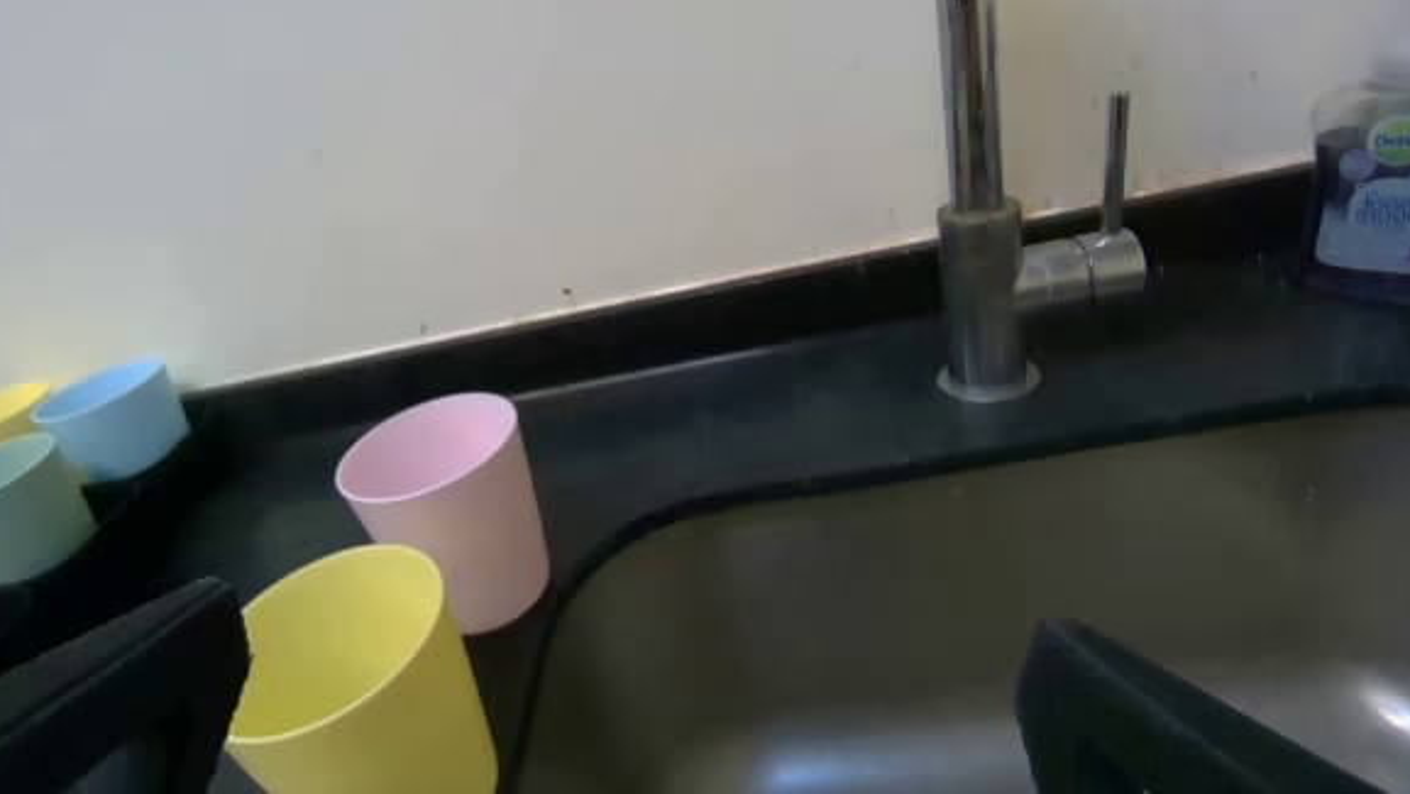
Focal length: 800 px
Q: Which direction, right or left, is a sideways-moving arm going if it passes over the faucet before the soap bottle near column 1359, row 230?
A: right
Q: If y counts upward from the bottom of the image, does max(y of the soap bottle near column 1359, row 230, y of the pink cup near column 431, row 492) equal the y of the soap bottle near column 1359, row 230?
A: yes
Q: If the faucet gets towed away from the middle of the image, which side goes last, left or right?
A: left
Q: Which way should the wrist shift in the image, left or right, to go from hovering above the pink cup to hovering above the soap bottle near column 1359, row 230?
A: right
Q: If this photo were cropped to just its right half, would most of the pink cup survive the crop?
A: no
